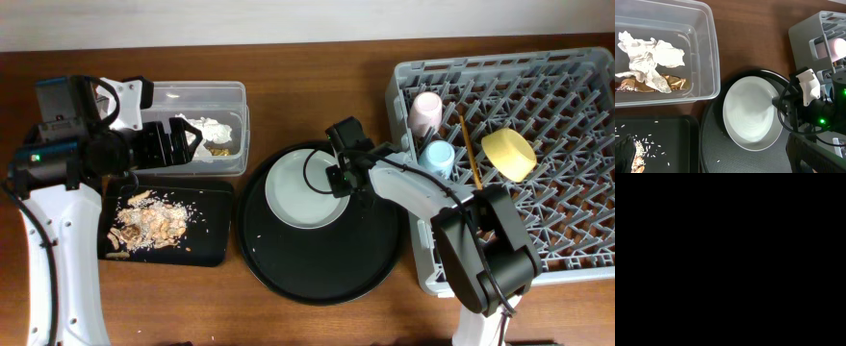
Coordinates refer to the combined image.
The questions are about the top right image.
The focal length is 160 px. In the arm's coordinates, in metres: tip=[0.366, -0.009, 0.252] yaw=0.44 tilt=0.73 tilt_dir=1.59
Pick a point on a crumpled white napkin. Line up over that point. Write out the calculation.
Crumpled white napkin: at (649, 59)
Spot straight below the gripper: (669, 124)
Gap right in the image ≈ -0.050 m
Gap up in the image ≈ 0.129 m
Image right, in the arm's axes = (cos(yaw), sin(yaw)) = (cos(0.44), sin(0.44)) = (0.905, 0.426)
Image up, in the arm's axes = (-sin(yaw), cos(yaw)) = (-0.426, 0.905)
Move = gap right · image right + gap up · image up = -0.050 · (0.905, 0.426) + 0.129 · (-0.426, 0.905) = (-0.100, 0.095) m
Target = tip + move = (0.366, -0.009) + (-0.100, 0.095) = (0.266, 0.086) m
Distance to move = √((-0.100)² + 0.095²) = 0.138 m
Already lined up (within 0.02 m)? 0.138 ≥ 0.02, so no
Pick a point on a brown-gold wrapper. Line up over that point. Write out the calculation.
Brown-gold wrapper: at (670, 83)
Spot straight below the gripper: (669, 124)
Gap right in the image ≈ -0.005 m
Gap up in the image ≈ 0.084 m
Image right, in the arm's axes = (cos(yaw), sin(yaw)) = (cos(0.44), sin(0.44)) = (0.905, 0.426)
Image up, in the arm's axes = (-sin(yaw), cos(yaw)) = (-0.426, 0.905)
Move = gap right · image right + gap up · image up = -0.005 · (0.905, 0.426) + 0.084 · (-0.426, 0.905) = (-0.040, 0.074) m
Target = tip + move = (0.366, -0.009) + (-0.040, 0.074) = (0.326, 0.065) m
Distance to move = √((-0.040)² + 0.074²) = 0.084 m
Already lined up (within 0.02 m)? 0.084 ≥ 0.02, so no
